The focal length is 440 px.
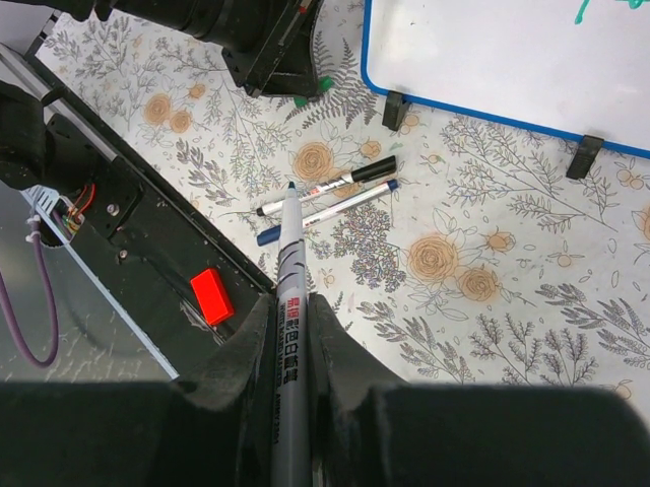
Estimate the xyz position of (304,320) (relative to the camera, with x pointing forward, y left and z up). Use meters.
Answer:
(0.115, 0.006, -0.020)

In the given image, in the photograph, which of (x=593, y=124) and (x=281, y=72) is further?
(x=281, y=72)

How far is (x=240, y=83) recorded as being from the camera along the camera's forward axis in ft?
1.167

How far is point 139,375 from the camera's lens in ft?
1.476

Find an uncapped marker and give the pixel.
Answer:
(290, 244)

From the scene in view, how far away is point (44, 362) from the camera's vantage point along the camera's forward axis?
492 millimetres

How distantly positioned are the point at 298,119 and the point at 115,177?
0.230m

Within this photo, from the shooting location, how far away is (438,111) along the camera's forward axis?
15.70 inches

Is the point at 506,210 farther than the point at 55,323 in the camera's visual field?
No

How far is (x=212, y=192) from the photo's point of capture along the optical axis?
1.512ft

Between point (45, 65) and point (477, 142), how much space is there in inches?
23.08

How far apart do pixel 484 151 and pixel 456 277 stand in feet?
0.358

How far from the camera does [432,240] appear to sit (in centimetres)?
38.1

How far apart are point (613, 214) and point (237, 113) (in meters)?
0.356

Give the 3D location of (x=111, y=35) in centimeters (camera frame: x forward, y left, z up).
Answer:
(55.4, 27.9, 27.3)

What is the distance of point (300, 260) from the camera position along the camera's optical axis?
0.154 meters

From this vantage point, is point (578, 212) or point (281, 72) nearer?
point (578, 212)

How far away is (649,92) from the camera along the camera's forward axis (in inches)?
11.89
